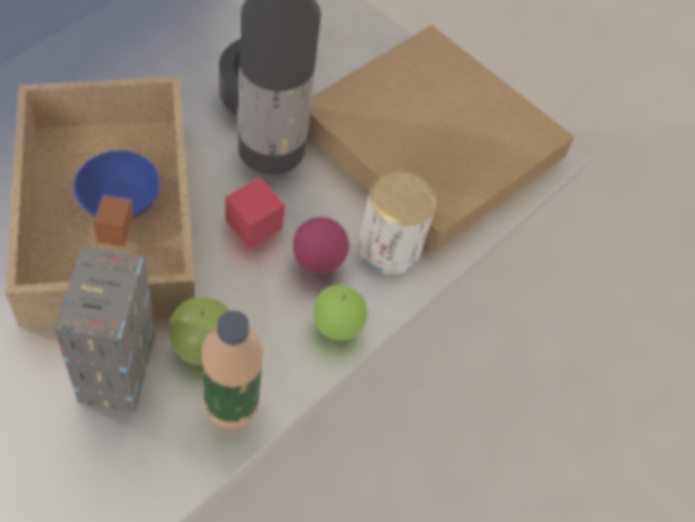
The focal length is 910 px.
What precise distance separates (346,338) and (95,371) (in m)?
0.280

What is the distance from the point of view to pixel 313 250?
3.376 ft

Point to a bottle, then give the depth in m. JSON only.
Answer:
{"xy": [231, 371], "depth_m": 0.858}

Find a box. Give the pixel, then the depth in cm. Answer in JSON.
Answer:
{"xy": [437, 129], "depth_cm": 116.4}

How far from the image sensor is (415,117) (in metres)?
1.171

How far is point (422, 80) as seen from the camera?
3.958 ft

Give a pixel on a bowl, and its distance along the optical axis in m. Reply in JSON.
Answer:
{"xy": [117, 181], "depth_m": 1.108}

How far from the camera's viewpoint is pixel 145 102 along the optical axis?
1139 mm

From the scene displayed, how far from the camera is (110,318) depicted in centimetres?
82.7

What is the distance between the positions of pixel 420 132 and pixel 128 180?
0.372 meters

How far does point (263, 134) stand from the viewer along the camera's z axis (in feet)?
3.558

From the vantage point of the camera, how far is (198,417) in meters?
0.966

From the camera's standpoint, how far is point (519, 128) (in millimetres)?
1180

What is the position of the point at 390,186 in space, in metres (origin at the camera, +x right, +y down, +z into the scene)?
(0.048, -0.083, 1.021)

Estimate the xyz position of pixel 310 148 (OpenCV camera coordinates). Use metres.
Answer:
(-0.048, -0.146, 1.179)

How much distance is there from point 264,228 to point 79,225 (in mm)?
225

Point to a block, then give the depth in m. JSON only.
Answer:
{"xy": [253, 213], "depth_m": 1.053}
